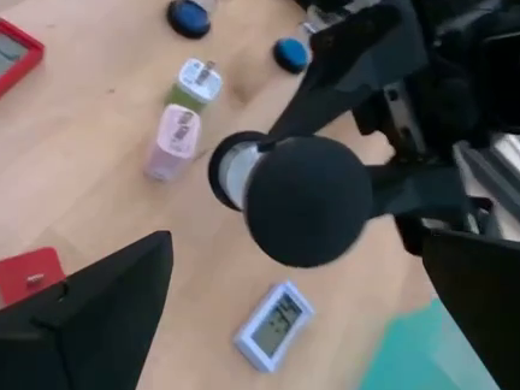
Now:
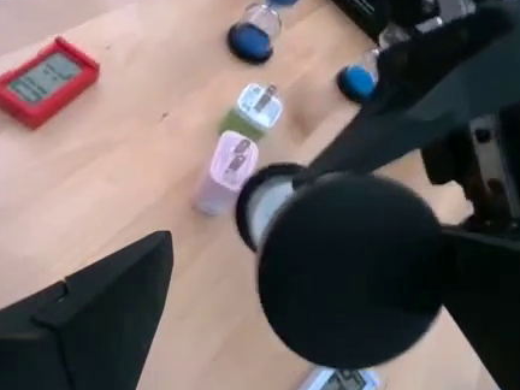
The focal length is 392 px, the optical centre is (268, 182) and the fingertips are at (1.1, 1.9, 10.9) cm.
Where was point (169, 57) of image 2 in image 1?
[111, 34]
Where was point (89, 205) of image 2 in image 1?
[47, 177]
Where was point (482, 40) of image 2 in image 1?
[382, 30]
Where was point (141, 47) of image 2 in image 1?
[84, 25]
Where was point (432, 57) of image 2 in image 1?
[350, 42]
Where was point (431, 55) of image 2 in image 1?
[350, 40]
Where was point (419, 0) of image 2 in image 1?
out of view
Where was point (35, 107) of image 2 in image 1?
out of view
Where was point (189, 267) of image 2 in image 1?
[146, 227]
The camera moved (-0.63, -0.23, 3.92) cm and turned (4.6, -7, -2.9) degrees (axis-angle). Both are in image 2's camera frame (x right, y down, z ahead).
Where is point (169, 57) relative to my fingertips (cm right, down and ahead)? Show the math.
Same point in image 1: (111, 34)
Lens distortion: small
Without the rotation = (111, 34) rotated by (-4.6, 7, 2.9) degrees = (174, 68)
Parallax in y = 68 − 57 = 11 px
Pixels from centre = 68 − 182 = -114 px
Depth = (focal length × move down − pixels from centre × move ahead) ÷ parallax = (392 × (-0.23) − (-114) × 3.92) ÷ 11 = (-90.16 − (-446.88)) ÷ 11 = 356.72 ÷ 11 = 32.4 cm
Right of the camera ≈ -8.3 cm
Down from the camera ≈ -10.5 cm
From the fingertips = (right, down, depth) − fingertips = (-8.3, -10.5, 32.4) − (1.1, 1.9, 10.9) = (-9.4, -12.4, 21.5) cm
Between the fingers? no
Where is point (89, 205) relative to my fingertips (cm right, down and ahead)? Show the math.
Same point in image 1: (47, 177)
Lens distortion: small, but there's too little parallax to triangulate reliably
Depth ≈ 24.2 cm
Right of the camera = (x − centre x) × depth ÷ focal length = (89 − 268) × 24.2 ÷ 392 = -11.1 cm
Down from the camera = (y − centre y) × depth ÷ focal length = (205 − 182) × 24.2 ÷ 392 = 1.4 cm
From the fingertips = (right, down, depth) − fingertips = (-11.1, 1.4, 24.2) − (1.1, 1.9, 10.9) = (-12.2, -0.5, 13.3) cm
Between the fingers? no
